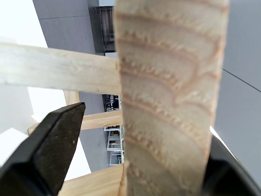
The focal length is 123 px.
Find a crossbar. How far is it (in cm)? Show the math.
Position in the image: (53, 67)
Endpoints: (58, 89), (61, 50)
Size in the image = sqrt((61 - 58)^2 + (89 - 50)^2) = 39 px
Physical size: about 2.1 cm
Depth = focal length * physical size / size in the image = 123 * 2.1 / 39 = 6.6 cm
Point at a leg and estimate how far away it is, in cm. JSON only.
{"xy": [171, 102], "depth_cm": 4.0}
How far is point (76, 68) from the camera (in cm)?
6.9
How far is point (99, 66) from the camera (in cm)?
7.3
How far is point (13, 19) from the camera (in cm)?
19.9
